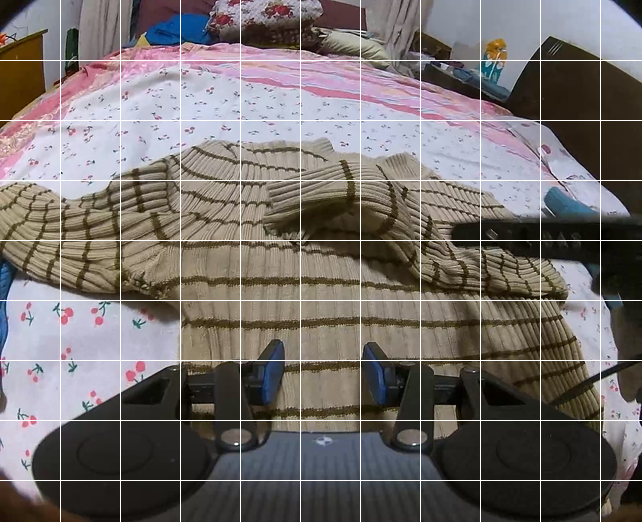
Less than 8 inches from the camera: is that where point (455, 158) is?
No.

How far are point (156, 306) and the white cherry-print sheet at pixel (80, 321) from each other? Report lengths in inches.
2 inches.

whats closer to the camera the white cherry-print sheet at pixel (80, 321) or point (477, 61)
The white cherry-print sheet at pixel (80, 321).

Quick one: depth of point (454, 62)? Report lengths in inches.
63 inches.

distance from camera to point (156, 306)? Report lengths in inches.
6 inches.

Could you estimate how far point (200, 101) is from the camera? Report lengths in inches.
15 inches.

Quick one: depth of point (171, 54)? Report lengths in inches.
25 inches.

